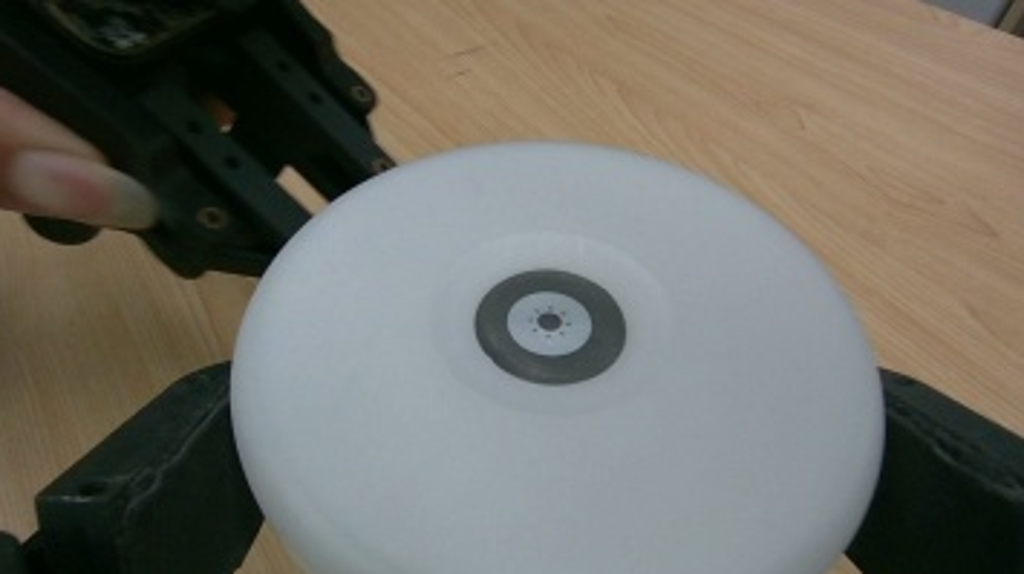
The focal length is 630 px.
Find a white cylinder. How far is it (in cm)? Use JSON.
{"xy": [558, 408], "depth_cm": 6.6}
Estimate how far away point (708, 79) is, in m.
0.35
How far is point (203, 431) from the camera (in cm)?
7.2
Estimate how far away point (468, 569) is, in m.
0.06
